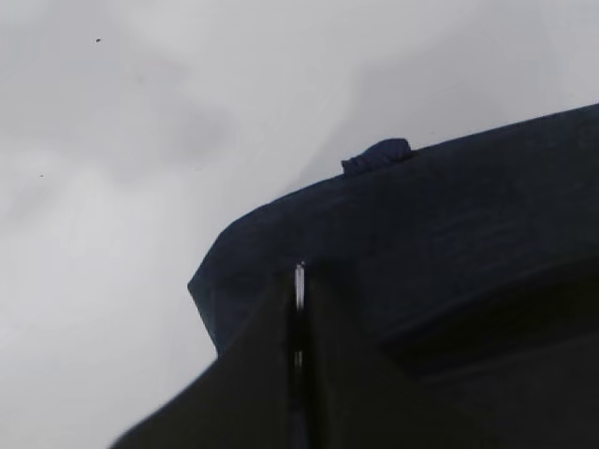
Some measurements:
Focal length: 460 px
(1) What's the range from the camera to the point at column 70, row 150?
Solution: Somewhere near 332 mm.
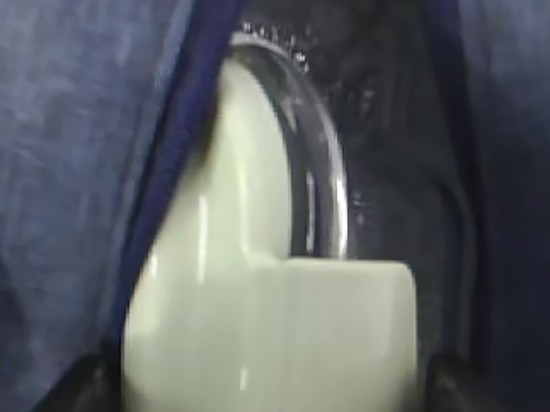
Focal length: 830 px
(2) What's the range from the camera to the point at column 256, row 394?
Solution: Somewhere near 98 mm.
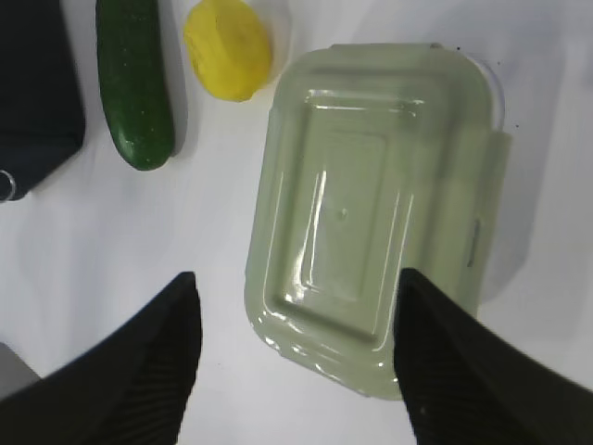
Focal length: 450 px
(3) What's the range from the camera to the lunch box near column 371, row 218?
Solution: Somewhere near 192 mm.
